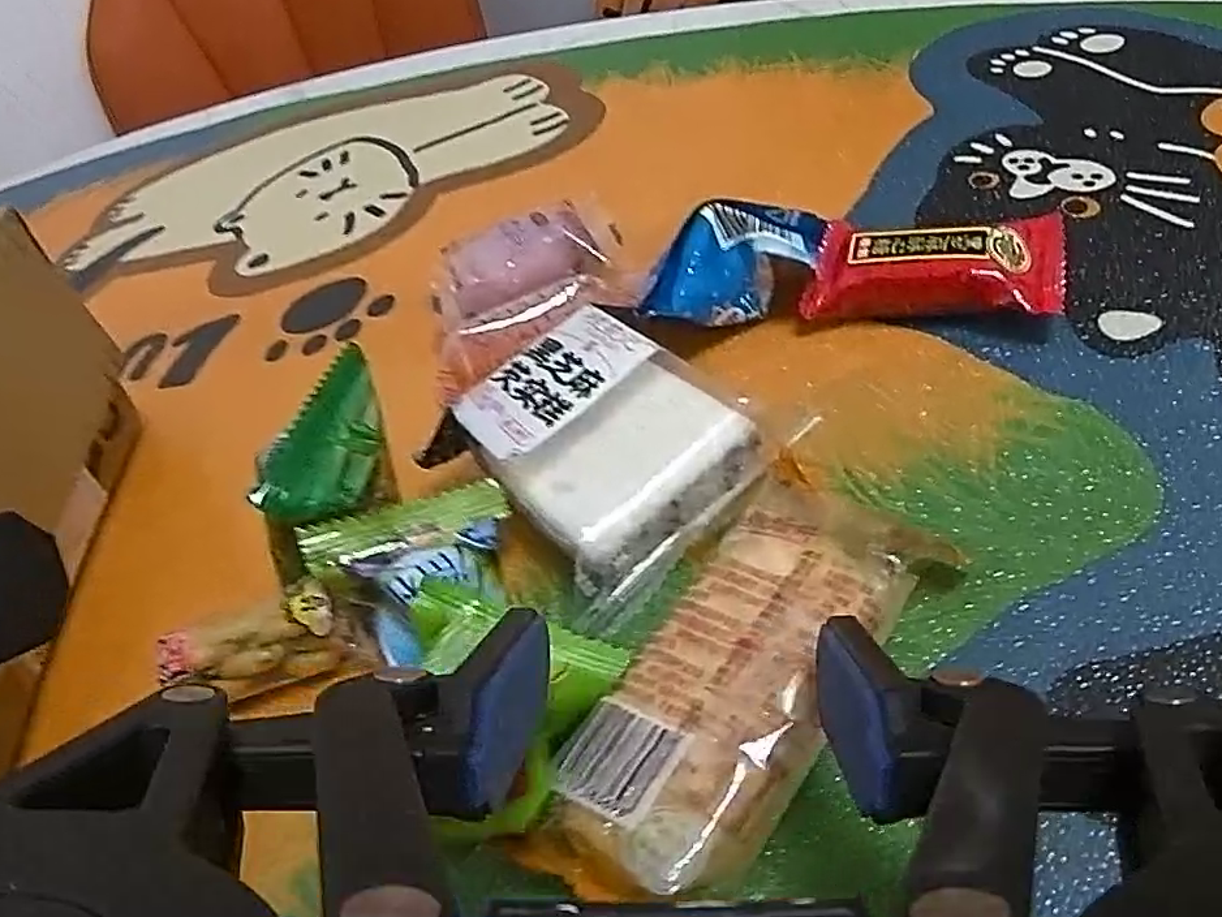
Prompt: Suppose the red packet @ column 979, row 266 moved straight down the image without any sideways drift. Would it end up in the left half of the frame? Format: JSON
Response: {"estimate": "no"}

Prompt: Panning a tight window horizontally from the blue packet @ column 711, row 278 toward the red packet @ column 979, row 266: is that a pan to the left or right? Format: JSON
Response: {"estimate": "right"}

